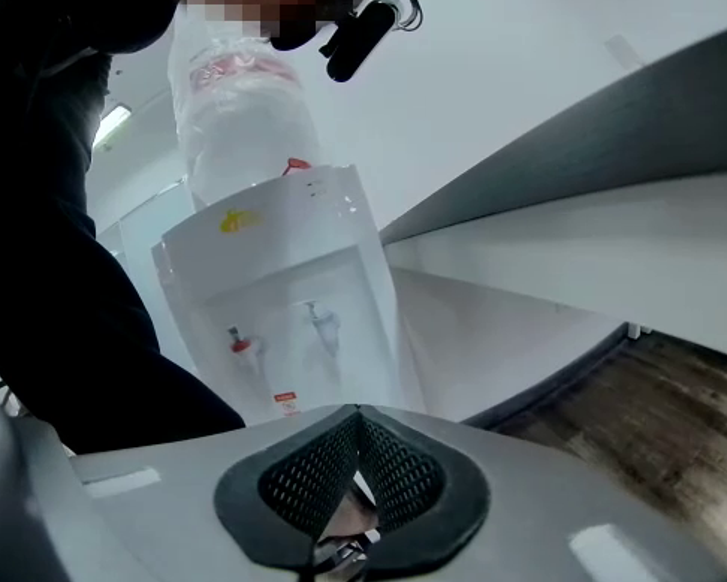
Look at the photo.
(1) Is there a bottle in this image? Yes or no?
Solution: Yes.
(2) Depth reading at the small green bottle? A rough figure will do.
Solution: I can't see the small green bottle here.
